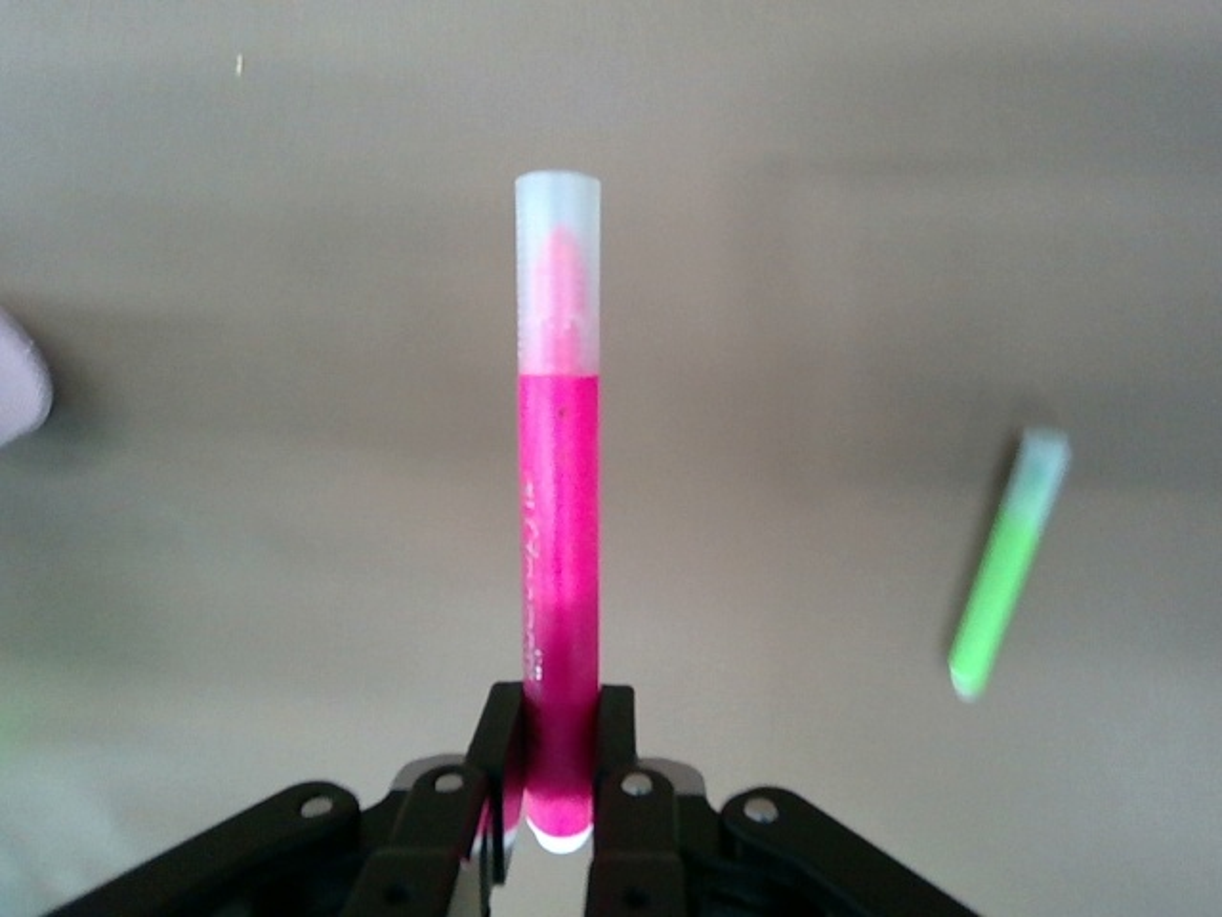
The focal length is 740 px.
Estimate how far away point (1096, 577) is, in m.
0.311
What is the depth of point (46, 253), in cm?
32.3
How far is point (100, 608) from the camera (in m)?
0.455
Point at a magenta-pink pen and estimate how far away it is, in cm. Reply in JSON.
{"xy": [558, 201], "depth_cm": 12.0}
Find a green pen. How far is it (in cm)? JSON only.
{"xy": [1041, 463], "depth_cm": 28.2}
